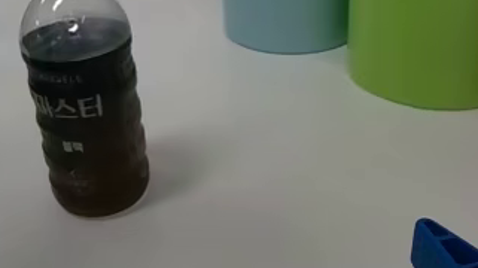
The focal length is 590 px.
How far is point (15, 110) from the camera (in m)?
0.54
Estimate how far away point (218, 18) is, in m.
0.71
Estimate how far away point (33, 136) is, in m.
0.49
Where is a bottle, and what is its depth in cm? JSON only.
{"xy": [75, 48], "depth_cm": 33.7}
